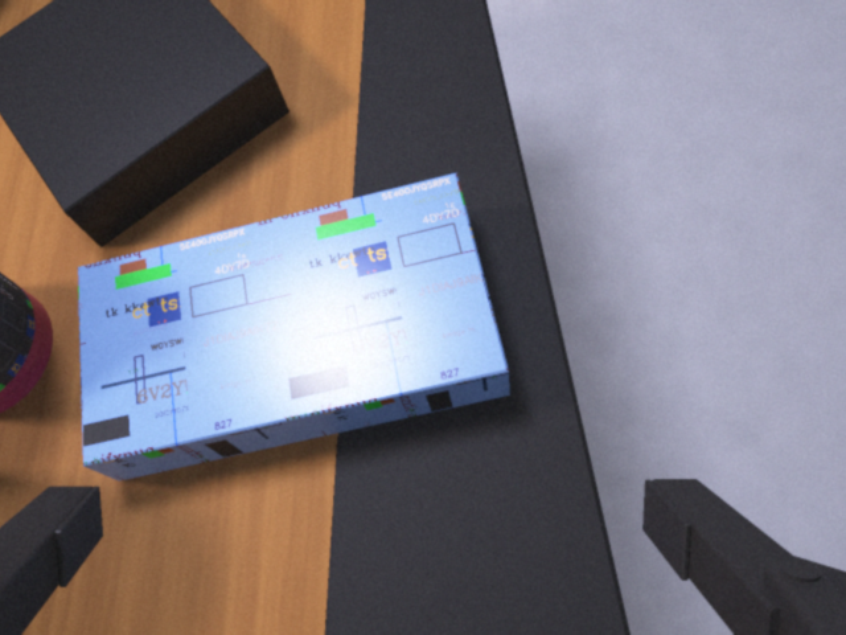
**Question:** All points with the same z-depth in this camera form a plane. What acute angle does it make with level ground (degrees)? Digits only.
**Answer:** 23

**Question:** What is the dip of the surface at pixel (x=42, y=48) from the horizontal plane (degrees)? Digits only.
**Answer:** 0

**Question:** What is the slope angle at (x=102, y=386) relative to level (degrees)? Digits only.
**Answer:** 0

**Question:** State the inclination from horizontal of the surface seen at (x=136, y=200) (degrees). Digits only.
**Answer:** 90

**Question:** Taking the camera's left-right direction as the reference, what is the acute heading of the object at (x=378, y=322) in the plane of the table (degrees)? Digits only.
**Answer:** 12

